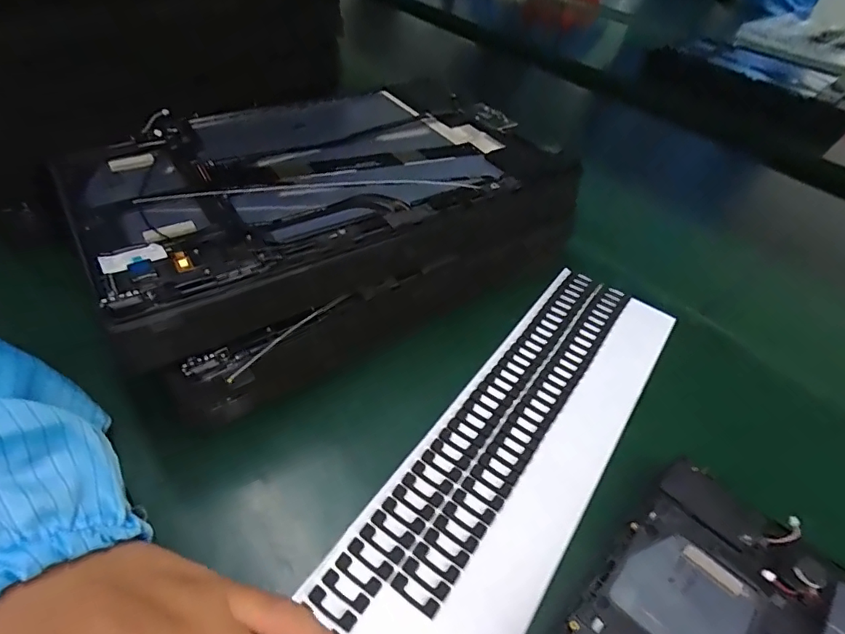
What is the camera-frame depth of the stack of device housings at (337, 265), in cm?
28.1
